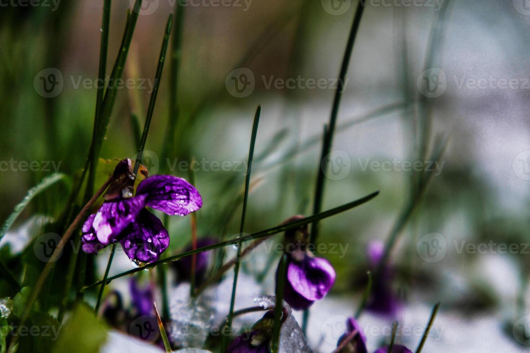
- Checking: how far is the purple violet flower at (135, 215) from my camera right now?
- 8.6 cm.
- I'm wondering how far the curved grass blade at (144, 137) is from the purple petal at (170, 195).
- 1.0 cm.
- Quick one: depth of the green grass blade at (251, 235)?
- 8.8 cm.
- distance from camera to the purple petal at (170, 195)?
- 9.0 cm.
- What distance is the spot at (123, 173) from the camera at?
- 8.9 cm.
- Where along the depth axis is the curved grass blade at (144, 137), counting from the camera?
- 9.1 cm.
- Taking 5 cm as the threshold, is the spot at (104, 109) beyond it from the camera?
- Yes.
